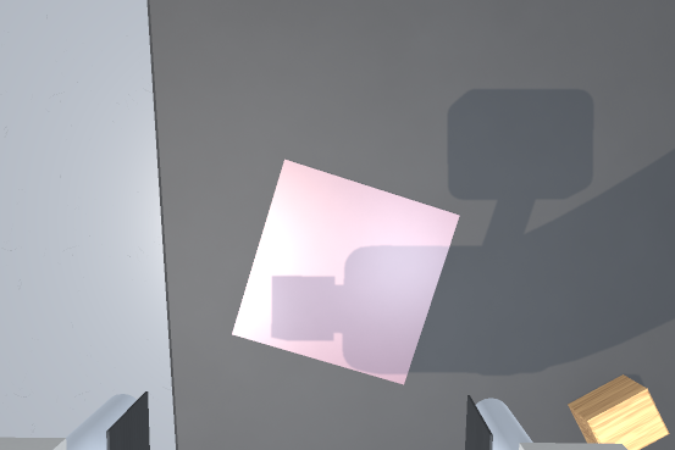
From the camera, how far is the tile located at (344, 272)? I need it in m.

0.298 m

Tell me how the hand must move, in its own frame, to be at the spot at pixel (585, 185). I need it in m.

Right: 0.146 m, up: 0.065 m, forward: 0.166 m

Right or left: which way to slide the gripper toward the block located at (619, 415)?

Right

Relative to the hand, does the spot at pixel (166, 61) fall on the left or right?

Left

